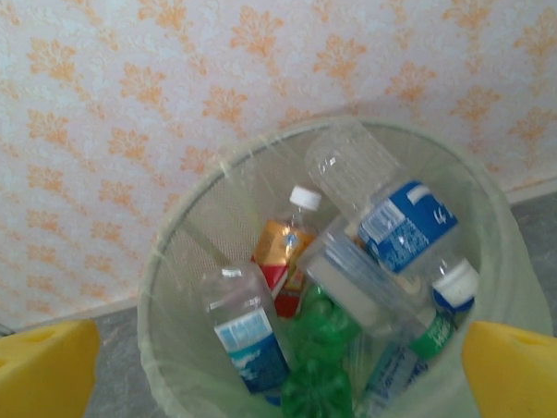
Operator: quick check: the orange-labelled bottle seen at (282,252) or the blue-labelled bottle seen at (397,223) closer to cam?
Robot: Pretty sure it's the blue-labelled bottle.
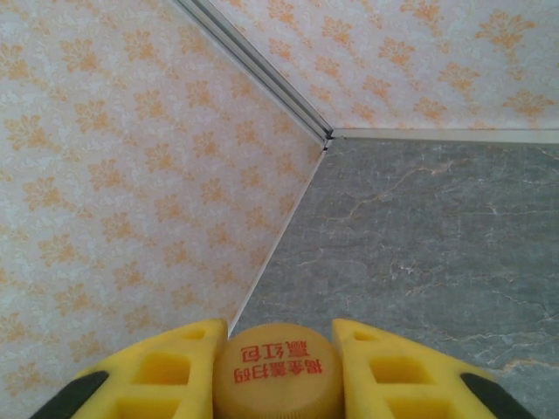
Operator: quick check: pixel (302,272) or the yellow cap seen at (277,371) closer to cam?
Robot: Pretty sure it's the yellow cap seen at (277,371).
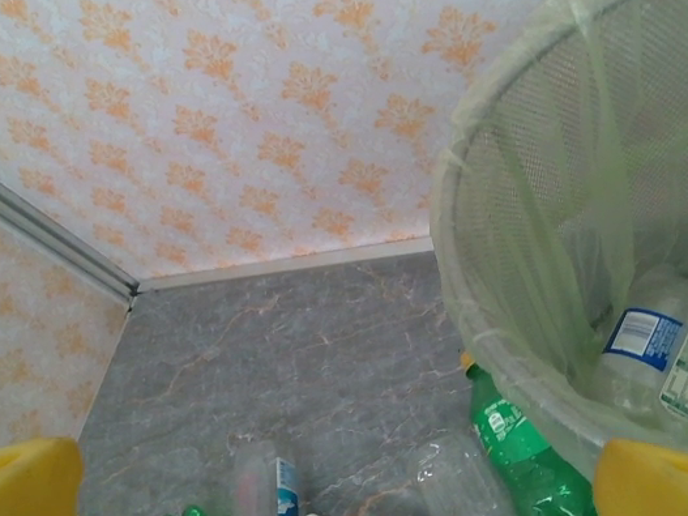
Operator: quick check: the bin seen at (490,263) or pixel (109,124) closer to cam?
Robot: Pretty sure it's the bin seen at (490,263).
